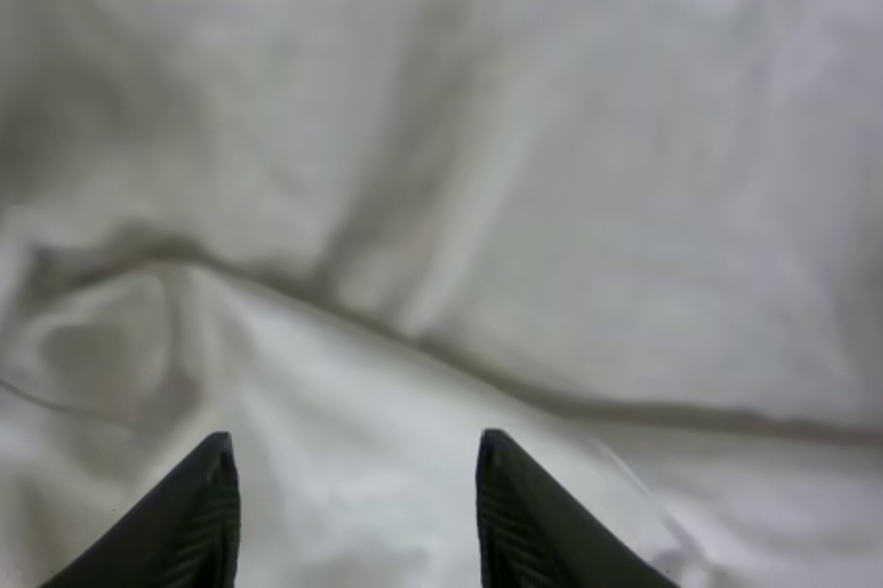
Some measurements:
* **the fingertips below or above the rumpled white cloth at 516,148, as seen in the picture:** below
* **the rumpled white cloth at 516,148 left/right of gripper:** right
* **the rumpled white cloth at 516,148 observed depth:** 0.19 m
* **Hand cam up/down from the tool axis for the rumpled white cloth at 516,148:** up
